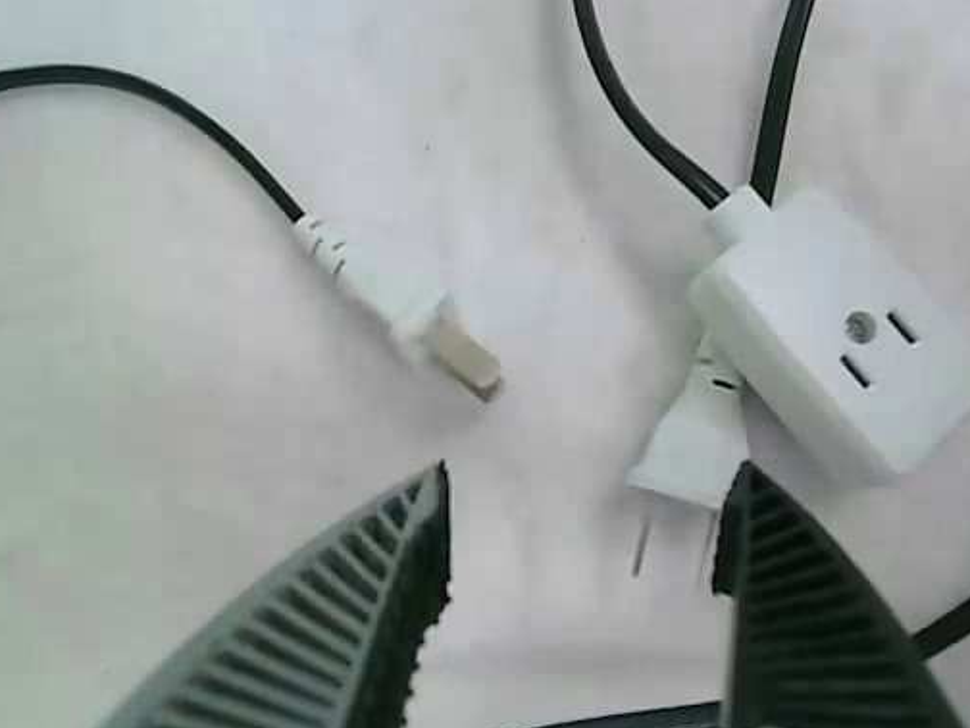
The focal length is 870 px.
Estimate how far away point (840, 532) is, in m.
0.168
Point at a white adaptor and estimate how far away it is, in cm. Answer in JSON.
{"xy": [867, 368], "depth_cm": 14.7}
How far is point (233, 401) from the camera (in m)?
0.184
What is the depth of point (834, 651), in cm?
9.0
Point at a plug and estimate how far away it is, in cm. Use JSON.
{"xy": [416, 311], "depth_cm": 16.1}
